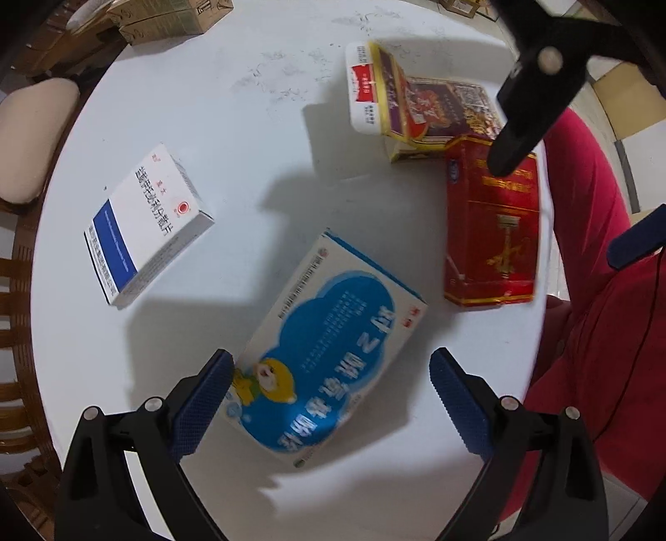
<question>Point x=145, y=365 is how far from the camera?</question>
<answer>12.8cm</answer>
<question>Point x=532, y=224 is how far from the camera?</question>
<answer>10.5cm</answer>
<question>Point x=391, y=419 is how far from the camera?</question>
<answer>13.5cm</answer>
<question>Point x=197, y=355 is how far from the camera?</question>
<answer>13.0cm</answer>
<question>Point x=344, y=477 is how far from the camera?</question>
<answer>13.3cm</answer>
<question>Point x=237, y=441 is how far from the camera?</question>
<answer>13.0cm</answer>
